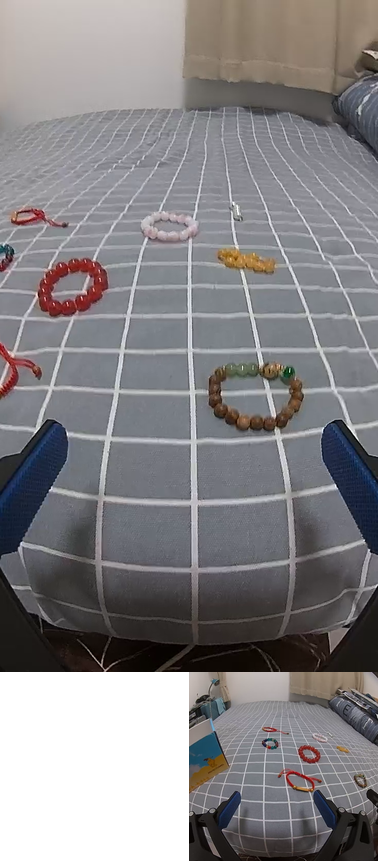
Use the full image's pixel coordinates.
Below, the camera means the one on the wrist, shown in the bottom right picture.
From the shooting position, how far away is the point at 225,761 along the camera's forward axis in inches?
8.06

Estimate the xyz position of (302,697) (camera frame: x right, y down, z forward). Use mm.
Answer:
(281, -936, 937)

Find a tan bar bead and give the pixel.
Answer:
(302, 789)

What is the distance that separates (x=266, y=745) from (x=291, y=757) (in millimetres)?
95

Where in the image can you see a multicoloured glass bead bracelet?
[270,743]

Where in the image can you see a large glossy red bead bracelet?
(309,753)

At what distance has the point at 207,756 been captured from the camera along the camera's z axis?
0.511 ft

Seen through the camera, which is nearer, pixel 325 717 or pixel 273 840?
pixel 273 840

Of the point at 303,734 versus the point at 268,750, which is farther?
the point at 303,734

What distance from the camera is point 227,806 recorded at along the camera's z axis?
0.069 meters

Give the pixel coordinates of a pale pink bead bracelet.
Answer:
(319, 737)

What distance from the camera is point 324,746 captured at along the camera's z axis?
31.2cm

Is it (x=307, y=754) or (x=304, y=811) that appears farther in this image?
(x=307, y=754)

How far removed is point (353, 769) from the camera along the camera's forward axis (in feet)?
0.781

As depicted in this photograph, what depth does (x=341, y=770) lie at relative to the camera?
0.233m

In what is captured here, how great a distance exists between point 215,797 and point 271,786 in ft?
0.451

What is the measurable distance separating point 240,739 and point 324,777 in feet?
1.096

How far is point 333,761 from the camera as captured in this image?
0.258 metres

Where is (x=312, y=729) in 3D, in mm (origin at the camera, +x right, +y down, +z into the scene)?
(166, -207, 450)

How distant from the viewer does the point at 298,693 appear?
2.647 ft

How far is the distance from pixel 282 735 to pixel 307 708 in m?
0.798
